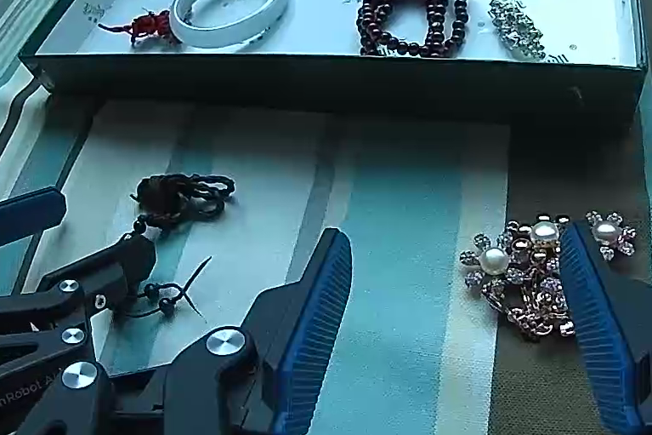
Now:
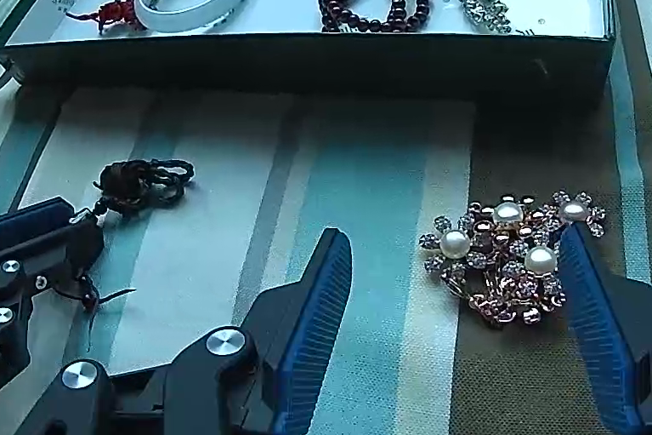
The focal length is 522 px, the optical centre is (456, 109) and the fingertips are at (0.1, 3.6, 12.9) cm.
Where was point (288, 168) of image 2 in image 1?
[329, 185]
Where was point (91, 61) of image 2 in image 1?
[123, 74]
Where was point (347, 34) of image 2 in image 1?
[385, 57]
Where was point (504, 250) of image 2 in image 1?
[541, 267]
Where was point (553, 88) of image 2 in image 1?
[585, 113]
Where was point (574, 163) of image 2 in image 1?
[607, 187]
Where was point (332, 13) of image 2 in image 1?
[371, 34]
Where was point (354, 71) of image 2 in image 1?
[391, 91]
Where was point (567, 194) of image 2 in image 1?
[599, 214]
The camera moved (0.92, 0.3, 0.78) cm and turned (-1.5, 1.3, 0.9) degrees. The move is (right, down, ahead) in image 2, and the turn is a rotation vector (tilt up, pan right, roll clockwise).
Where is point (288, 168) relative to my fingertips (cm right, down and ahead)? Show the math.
Same point in image 1: (329, 185)
Lens distortion: too large to triangulate
Depth ~ 18.5 cm
Right of the camera ~ -6.2 cm
Down from the camera ~ 2.2 cm
Offset = (right, down, depth) - fingertips = (-6.2, 2.2, 18.5) - (0.1, 3.6, 12.9) = (-6.3, -1.4, 5.6) cm
Between the fingers? no
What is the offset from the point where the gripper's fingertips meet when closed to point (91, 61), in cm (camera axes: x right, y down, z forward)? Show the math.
Same point in image 1: (123, 74)
Lens distortion: too large to triangulate
Depth ~ 20.5 cm
Right of the camera ~ -17.6 cm
Down from the camera ~ -2.3 cm
Offset = (right, down, depth) - fingertips = (-17.6, -2.3, 20.5) - (0.1, 3.6, 12.9) = (-17.7, -5.9, 7.6) cm
Between the fingers? no
